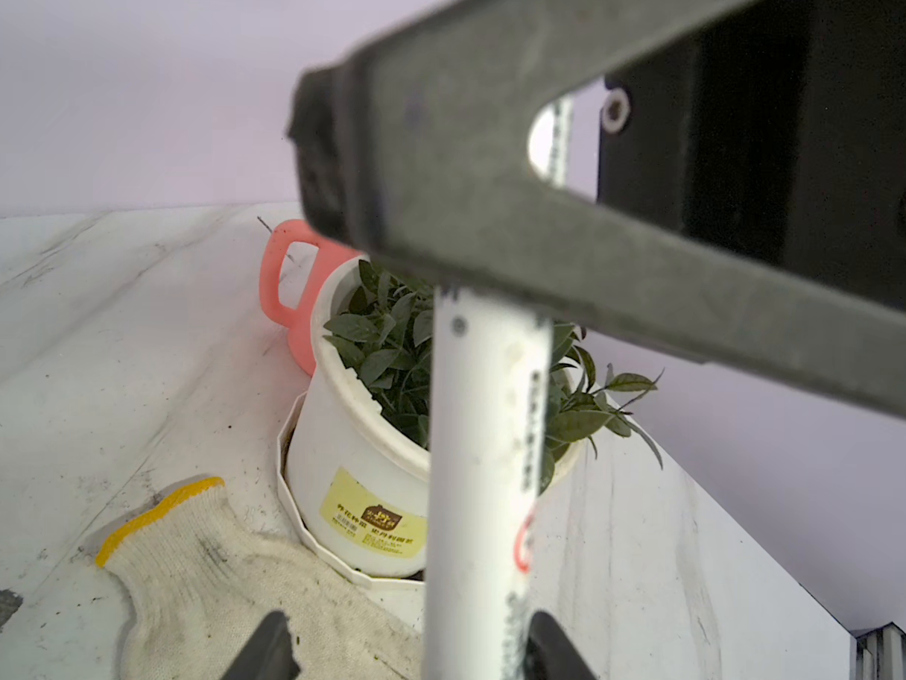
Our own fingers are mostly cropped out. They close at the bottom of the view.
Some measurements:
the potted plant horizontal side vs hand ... left
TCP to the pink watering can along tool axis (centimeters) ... 33.2
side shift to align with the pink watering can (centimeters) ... left 9.5
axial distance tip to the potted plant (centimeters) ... 14.9
